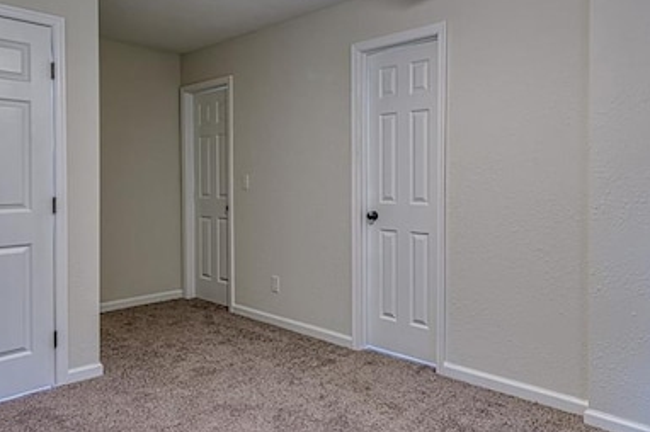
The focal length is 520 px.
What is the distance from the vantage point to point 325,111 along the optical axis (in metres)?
3.65

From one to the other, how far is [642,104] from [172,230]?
4051 millimetres

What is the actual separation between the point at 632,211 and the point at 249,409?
202 cm

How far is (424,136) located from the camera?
3143 mm

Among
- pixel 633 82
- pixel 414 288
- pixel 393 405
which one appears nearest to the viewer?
pixel 633 82

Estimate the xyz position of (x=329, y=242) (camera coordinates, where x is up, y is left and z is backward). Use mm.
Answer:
(-180, -35, -3708)

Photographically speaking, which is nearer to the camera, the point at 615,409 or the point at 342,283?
the point at 615,409

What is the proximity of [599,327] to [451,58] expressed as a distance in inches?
62.7

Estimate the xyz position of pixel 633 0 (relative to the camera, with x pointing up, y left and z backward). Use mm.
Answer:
(943, -1352, -2189)

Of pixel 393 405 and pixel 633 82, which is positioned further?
pixel 393 405

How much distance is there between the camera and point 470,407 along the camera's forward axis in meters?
2.65

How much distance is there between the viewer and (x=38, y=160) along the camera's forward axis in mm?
2847

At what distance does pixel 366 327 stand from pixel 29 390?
6.52 ft

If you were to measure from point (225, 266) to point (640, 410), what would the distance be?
11.0 feet

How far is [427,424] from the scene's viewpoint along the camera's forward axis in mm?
2479

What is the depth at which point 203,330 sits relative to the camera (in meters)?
4.00

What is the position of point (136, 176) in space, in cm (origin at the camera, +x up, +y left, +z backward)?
(37, 170, -475)

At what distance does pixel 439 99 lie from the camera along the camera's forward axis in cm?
296

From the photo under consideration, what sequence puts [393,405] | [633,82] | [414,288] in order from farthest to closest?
1. [414,288]
2. [393,405]
3. [633,82]

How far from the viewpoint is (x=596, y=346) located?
2.40m

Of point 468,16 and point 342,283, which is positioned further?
point 342,283

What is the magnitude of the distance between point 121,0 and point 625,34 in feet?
9.93

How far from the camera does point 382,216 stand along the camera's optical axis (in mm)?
3434
